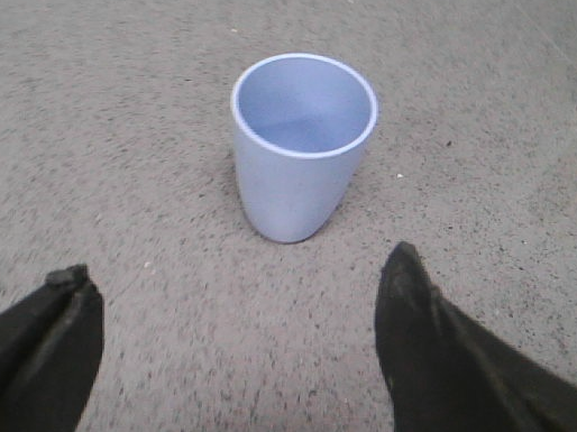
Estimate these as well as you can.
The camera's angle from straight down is 35 deg.
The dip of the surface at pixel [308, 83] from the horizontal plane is 86 deg.
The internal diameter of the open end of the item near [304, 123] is 7.3 centimeters.
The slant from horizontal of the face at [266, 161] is 85 deg.
